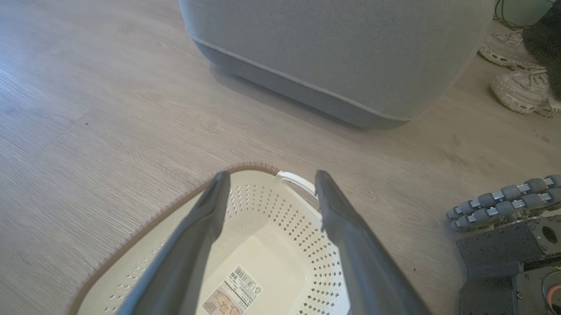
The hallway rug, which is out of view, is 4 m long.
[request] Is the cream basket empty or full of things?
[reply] The basket is empty apart from a label at its bottom.
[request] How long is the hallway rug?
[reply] 4 m long.
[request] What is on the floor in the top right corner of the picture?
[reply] It is a pair of light-coloured shoes.
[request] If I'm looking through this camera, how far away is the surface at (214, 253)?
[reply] 37.3 cm
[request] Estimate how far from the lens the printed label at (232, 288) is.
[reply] 34.9 cm
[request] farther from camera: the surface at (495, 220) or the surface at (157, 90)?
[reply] the surface at (157, 90)
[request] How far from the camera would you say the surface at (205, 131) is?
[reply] 51.8 cm
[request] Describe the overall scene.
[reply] The camera looks down past two gripper fingers at a pale wood-look floor. A cream plastic container with small holes is in front, with a large grey piece that looks like upholstered furniture behind it. Part of a machine with a grey roller wheel is at the right, and shoes can be seen further back.
